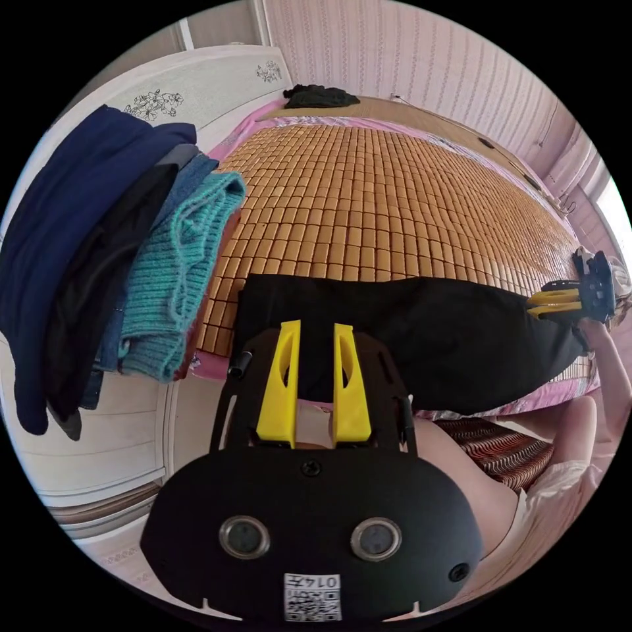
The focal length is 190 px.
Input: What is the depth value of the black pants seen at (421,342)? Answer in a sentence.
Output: Along the camera's viewing axis, the black pants seen at (421,342) is 20.5 centimeters out.
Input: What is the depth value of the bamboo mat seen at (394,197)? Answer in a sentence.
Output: Along the camera's viewing axis, the bamboo mat seen at (394,197) is 29.0 centimeters out.
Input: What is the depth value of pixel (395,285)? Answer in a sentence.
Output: Along the camera's viewing axis, pixel (395,285) is 23.0 centimeters out.
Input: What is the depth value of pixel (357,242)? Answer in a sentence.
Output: Along the camera's viewing axis, pixel (357,242) is 25.9 centimeters out.
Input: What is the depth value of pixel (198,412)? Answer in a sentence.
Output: Along the camera's viewing axis, pixel (198,412) is 69.5 centimeters out.
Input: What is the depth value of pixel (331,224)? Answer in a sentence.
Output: Along the camera's viewing axis, pixel (331,224) is 27.2 centimeters out.
